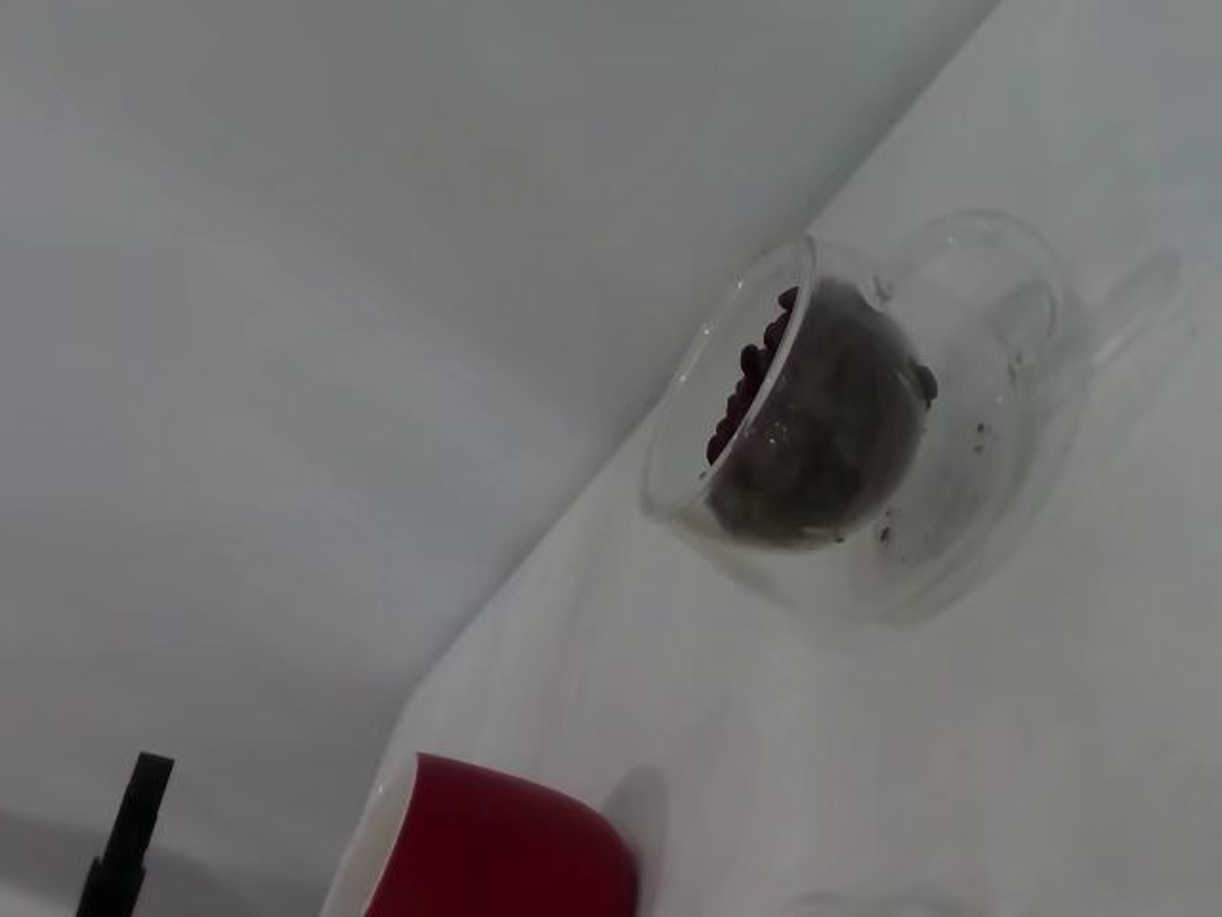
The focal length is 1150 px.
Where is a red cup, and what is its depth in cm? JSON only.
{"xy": [455, 839], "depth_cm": 34.1}
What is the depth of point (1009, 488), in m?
0.286
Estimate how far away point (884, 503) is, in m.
0.288
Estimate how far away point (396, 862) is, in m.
0.331
